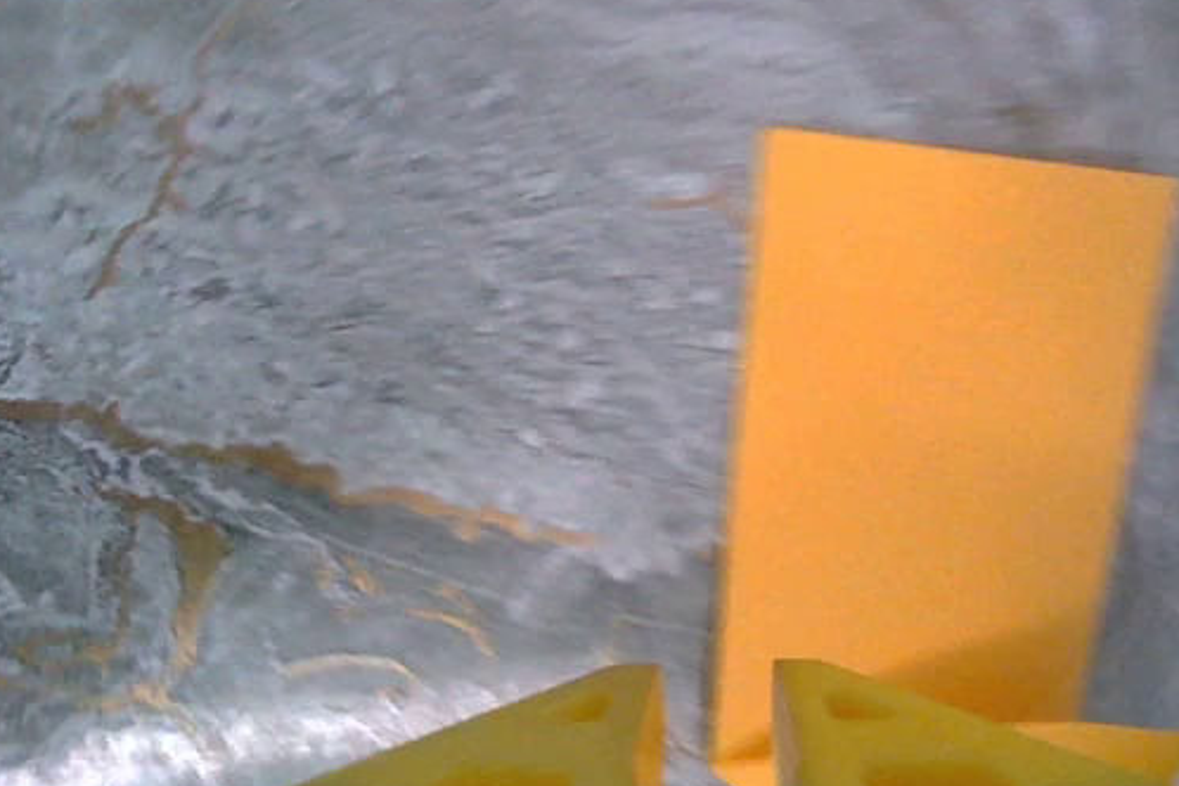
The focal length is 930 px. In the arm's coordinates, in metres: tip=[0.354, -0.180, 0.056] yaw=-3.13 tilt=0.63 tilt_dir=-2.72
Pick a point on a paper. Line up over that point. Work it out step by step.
Paper: at (955, 308)
Spot straight below the gripper: (549, 571)
Offset right in the image ≈ 0.074 m
Offset up in the image ≈ 0.029 m
Image right, in the arm's axes = (cos(yaw), sin(yaw)) = (cos(-3.13), sin(-3.13)) = (-1.000, -0.012)
Image up, in the arm's axes = (-sin(yaw), cos(yaw)) = (0.012, -1.000)
Move = offset right * image right + offset up * image up = 0.074 * (-1.000, -0.012) + 0.029 * (0.012, -1.000) = (-0.074, -0.030) m
Target = tip + move = (0.354, -0.180) + (-0.074, -0.030) = (0.280, -0.210) m
Distance to move = sqrt((-0.074)^2 + (-0.030)^2) = 0.080 m
Lined up already (within 0.02 m)? 0.080 >= 0.02, so no
